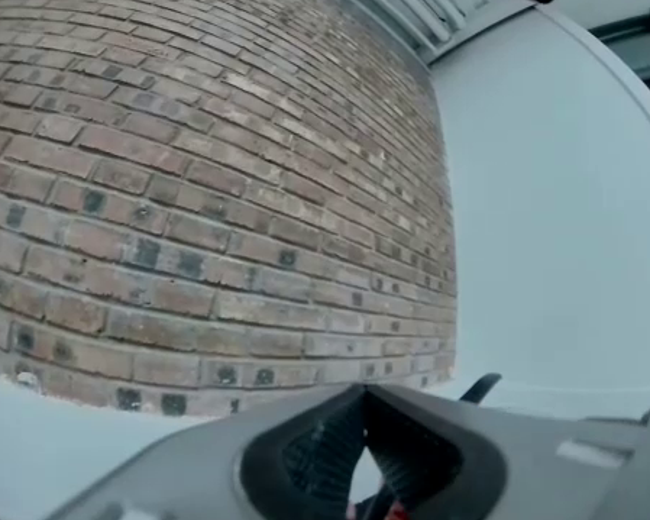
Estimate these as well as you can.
[request] Say the depth of the spot at x=172, y=290. Use centimetres. Round it. Don't use digits.
[reply] thirty-three centimetres
[request] How much greater is the camera distance to the spot at x=456, y=351 than to the spot at x=210, y=325, in centimetres? Round it. Don't use digits.
[reply] forty-one centimetres
[request] What's the camera's distance to the spot at x=398, y=245, in centimetres? Round it. Don't use digits.
[reply] sixty-five centimetres
